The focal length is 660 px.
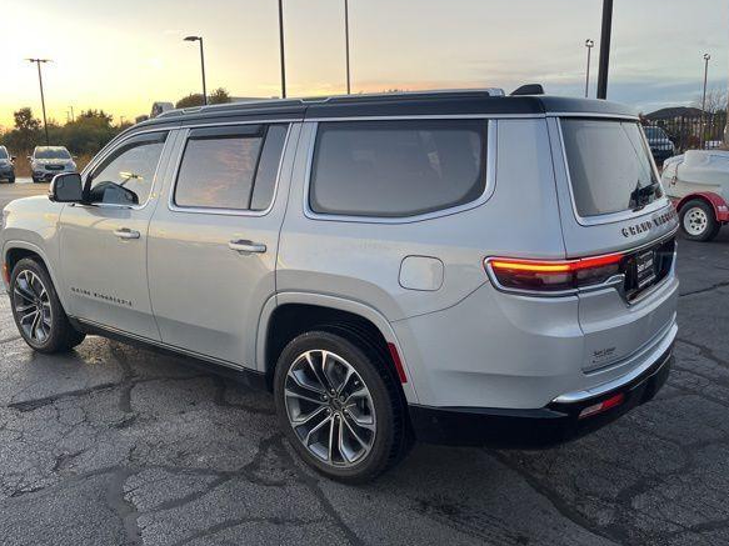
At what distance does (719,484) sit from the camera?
3.40 meters

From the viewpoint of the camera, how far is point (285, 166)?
3498 mm

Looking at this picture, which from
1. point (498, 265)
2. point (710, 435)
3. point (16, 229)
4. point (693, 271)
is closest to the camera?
point (498, 265)

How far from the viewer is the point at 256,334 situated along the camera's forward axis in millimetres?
3594

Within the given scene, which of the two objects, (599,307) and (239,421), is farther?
(239,421)

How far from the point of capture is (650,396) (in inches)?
129

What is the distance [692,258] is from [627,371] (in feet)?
24.8

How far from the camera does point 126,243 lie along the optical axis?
168 inches

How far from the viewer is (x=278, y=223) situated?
3.44 meters

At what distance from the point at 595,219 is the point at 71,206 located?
3.72m

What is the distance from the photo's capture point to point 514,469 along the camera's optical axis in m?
3.58

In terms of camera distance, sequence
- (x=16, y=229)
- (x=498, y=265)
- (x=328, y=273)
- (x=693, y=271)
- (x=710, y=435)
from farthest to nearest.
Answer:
(x=693, y=271), (x=16, y=229), (x=710, y=435), (x=328, y=273), (x=498, y=265)

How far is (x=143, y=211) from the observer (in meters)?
4.21

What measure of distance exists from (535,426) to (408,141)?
1408 mm

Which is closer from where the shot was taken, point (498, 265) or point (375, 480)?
point (498, 265)

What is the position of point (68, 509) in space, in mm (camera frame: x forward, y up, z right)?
(3153, -1139, -1430)

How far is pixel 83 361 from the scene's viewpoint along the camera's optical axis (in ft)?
17.2

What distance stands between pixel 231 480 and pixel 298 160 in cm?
171

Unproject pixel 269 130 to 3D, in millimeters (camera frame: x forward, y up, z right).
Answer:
(3645, 796, -531)

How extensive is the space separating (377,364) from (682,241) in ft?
31.7

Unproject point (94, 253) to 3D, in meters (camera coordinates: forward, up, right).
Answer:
(4.55, 0.14, -1.89)

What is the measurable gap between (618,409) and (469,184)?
123cm

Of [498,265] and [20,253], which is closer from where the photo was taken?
[498,265]
